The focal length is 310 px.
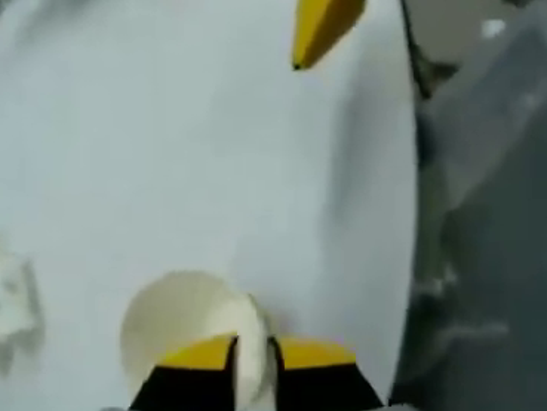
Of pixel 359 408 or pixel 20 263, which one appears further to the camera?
pixel 20 263

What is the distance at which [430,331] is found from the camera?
21.4 centimetres

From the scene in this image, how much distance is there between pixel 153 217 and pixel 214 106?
12.1cm

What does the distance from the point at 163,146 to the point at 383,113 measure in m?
0.205

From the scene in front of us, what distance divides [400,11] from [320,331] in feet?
1.153

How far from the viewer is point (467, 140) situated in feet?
0.704

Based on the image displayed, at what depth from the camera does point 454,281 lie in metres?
0.211

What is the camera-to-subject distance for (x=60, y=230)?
0.274 metres

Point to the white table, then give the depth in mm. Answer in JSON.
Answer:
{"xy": [154, 134], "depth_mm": 291}

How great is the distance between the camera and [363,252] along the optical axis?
0.740 feet

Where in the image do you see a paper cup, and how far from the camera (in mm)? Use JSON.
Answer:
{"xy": [186, 327], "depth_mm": 141}

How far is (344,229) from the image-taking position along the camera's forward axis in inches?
9.18

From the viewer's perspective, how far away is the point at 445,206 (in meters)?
0.232

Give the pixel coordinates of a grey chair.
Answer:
(541, 267)

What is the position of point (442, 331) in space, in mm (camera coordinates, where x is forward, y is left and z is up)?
(205, -132, -96)

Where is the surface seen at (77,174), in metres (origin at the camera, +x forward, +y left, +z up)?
(0.294, 0.211, 0.034)

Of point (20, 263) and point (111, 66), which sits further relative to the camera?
point (111, 66)

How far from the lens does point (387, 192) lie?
0.778ft

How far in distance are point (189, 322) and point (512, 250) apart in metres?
0.206

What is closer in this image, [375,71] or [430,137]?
[430,137]
